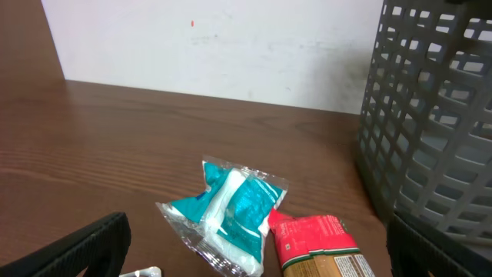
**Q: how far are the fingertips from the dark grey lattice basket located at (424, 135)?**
Roughly 21.3 centimeters.

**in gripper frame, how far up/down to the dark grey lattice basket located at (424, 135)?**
It's 2.5 centimeters down.

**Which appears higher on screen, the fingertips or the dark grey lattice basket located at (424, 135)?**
The dark grey lattice basket located at (424, 135) is higher in the photo.

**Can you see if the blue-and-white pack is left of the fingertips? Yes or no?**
Yes.

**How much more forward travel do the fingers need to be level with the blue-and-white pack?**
I'd say 10.2 centimeters.

